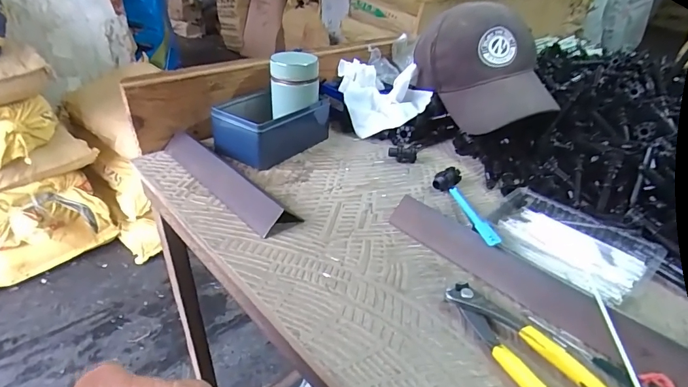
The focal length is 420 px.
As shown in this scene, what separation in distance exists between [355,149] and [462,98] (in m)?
0.17

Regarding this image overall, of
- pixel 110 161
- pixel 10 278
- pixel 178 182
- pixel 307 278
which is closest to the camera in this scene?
pixel 307 278

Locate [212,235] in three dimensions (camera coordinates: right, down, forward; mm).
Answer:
(-132, 41, 416)

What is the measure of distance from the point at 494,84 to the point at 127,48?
6.653 feet

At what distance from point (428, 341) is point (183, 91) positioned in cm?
45.4

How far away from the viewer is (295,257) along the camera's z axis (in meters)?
0.39

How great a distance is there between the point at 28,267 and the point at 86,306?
0.27 metres

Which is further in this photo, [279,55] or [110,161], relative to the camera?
[110,161]

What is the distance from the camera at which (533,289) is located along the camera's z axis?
0.36 metres

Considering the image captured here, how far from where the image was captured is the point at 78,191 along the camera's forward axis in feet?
5.05

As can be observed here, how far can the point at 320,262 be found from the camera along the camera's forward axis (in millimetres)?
388

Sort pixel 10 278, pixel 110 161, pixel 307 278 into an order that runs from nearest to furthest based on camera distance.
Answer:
pixel 307 278 < pixel 10 278 < pixel 110 161

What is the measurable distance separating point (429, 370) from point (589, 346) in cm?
13.1

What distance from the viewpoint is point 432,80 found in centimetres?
63.5

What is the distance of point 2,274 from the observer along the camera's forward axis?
1.43 meters

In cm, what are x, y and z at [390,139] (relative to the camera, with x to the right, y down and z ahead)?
(6.9, -8.1, 62.7)

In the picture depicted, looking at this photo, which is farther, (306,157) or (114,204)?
(114,204)

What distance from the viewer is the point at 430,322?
0.33 metres

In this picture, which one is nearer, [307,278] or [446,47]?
[307,278]

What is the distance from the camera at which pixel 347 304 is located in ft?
1.13

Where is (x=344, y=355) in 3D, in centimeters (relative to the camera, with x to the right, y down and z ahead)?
(0.1, 11.8, 30.2)

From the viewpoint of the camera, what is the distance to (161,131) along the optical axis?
566mm

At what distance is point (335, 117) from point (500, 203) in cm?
31.7
